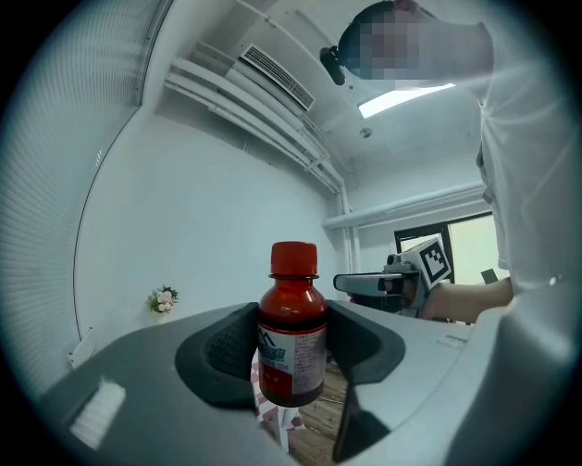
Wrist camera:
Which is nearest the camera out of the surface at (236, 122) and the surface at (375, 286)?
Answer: the surface at (375, 286)
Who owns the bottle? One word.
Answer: Unknown
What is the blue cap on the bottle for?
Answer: The bottle's cap is red, not blue.
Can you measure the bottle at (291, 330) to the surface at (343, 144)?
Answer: ~2.94 meters
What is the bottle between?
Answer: The bottle is between the dark jaws of the gripper.
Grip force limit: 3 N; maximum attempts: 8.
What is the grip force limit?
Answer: 3 N
